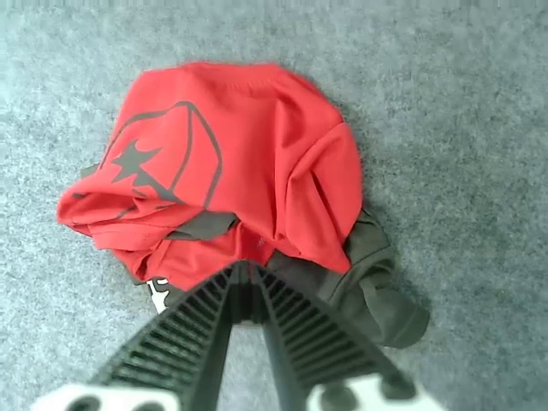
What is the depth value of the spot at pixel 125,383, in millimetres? Somewhere near 78 mm.
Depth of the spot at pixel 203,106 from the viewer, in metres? Depth: 0.237 m.
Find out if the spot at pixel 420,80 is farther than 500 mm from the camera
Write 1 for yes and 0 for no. 0
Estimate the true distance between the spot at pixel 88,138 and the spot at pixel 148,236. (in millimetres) Straight line: 130 mm.
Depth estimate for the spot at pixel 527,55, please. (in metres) It's about 0.281 m away.
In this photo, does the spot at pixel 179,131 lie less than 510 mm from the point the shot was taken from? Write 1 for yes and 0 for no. 1
